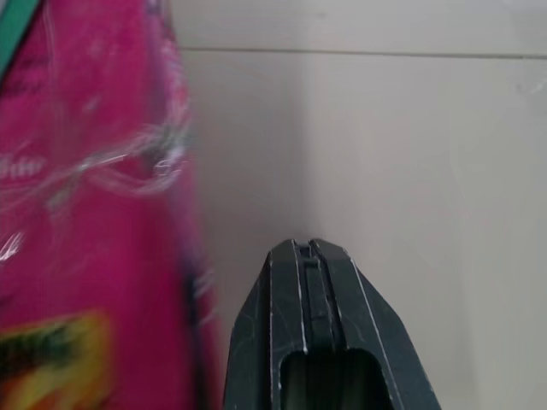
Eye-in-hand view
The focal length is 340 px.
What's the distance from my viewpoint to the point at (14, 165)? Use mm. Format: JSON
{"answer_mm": 90}
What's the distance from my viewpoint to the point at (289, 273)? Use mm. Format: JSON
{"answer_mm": 72}
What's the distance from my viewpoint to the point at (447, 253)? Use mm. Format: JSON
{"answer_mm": 104}
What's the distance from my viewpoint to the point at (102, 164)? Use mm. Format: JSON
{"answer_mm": 89}
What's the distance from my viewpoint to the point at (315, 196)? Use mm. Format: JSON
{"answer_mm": 109}
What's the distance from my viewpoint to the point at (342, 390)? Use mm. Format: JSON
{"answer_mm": 62}
